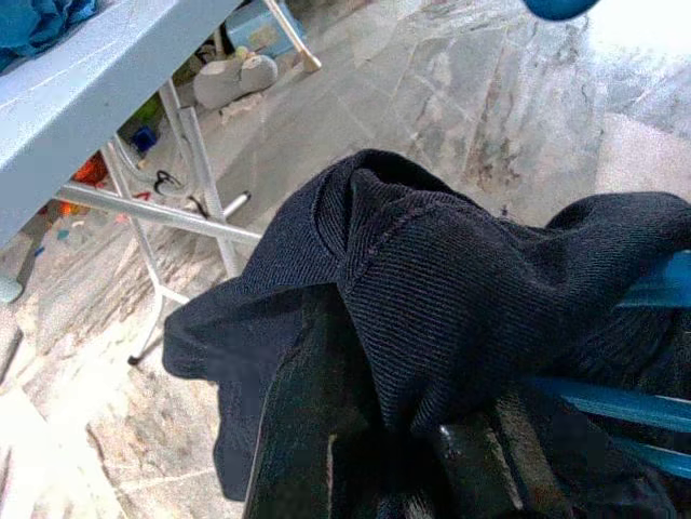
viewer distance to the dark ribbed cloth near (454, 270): 2.3 in.
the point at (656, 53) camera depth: 45.5 in.
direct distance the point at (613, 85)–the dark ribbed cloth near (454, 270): 53.0 in.
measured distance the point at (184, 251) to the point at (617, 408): 54.6 in.
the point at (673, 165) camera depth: 37.6 in.
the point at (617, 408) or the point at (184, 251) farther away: The point at (184, 251).
